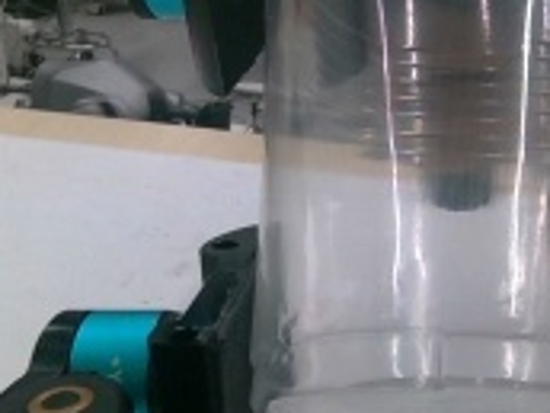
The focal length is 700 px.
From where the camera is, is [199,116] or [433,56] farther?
[199,116]

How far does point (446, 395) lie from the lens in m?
0.073

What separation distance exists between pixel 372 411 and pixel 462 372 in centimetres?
1.5

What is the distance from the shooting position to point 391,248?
0.252ft

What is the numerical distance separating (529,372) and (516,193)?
20mm

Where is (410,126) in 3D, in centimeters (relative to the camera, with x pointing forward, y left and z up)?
(8.0, -1.6, 0.9)

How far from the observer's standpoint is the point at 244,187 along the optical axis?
0.505 meters

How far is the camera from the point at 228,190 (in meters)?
0.499

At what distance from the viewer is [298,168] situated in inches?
3.36

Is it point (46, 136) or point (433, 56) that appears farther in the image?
point (46, 136)

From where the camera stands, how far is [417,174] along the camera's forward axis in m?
0.078

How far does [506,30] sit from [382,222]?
0.027m

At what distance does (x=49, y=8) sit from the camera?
3.241 m

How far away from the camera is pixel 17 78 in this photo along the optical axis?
2799 millimetres

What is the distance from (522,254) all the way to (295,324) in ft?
0.089

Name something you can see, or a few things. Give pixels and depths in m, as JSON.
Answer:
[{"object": "cup", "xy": [478, 209], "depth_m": 0.076}]

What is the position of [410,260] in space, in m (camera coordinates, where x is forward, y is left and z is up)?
(0.076, -0.015, -0.006)

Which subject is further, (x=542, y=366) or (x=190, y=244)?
(x=190, y=244)
